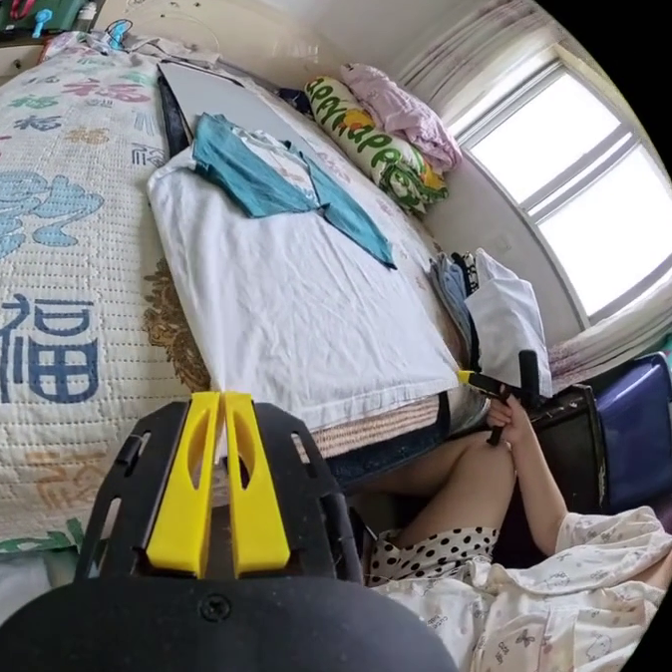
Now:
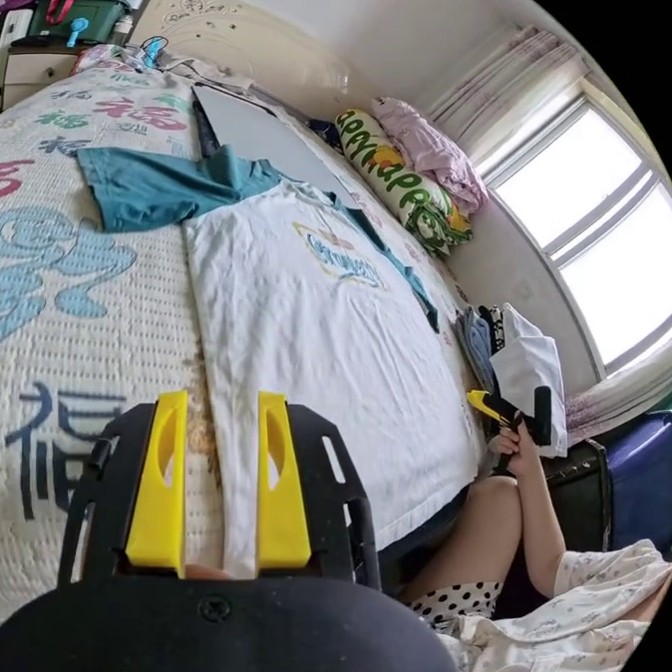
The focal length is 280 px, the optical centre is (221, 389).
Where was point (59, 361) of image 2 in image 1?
[36, 278]
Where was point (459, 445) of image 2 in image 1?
[434, 373]
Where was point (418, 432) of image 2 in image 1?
[386, 352]
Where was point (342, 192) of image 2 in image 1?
[309, 152]
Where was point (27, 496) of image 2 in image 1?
[4, 381]
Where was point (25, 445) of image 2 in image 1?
[5, 340]
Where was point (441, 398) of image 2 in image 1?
[411, 329]
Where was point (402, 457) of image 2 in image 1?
[369, 371]
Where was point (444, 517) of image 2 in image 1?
[425, 443]
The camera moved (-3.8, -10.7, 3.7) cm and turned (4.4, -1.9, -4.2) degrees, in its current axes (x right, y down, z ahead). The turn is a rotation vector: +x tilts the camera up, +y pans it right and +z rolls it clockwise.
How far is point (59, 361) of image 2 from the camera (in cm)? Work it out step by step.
Same point in image 1: (36, 278)
Lens distortion: too large to triangulate
Depth: about 28.8 cm
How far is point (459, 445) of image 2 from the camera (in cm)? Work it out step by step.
Same point in image 1: (434, 373)
Lens distortion: too large to triangulate
Depth: about 63.0 cm
